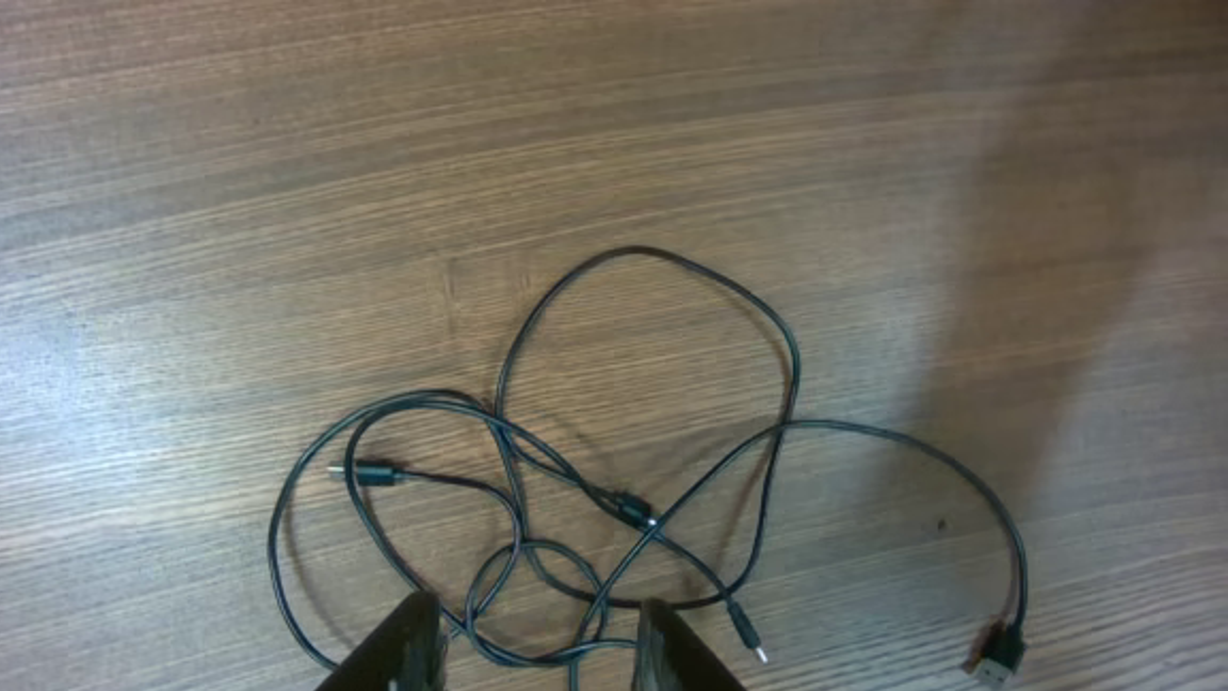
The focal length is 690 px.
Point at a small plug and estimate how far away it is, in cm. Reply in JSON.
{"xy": [998, 660], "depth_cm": 35.3}
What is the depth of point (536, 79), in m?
0.331
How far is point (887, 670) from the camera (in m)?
0.353
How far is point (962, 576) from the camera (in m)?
0.360
